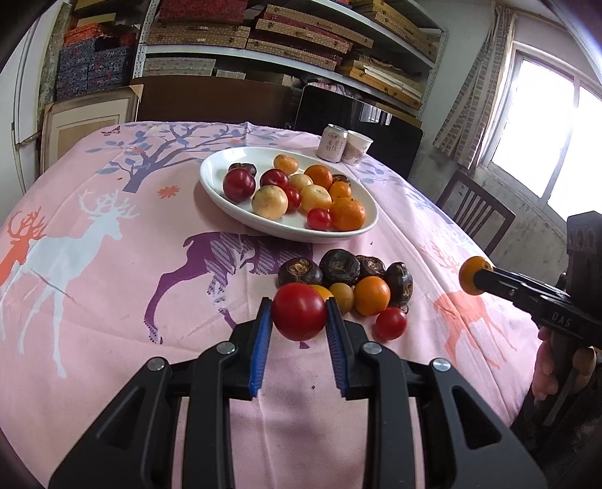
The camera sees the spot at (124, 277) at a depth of 15.7 cm.
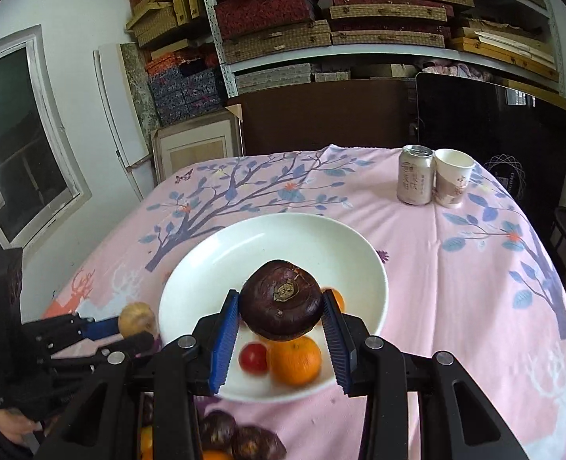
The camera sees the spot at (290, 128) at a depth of 113.8 cm.
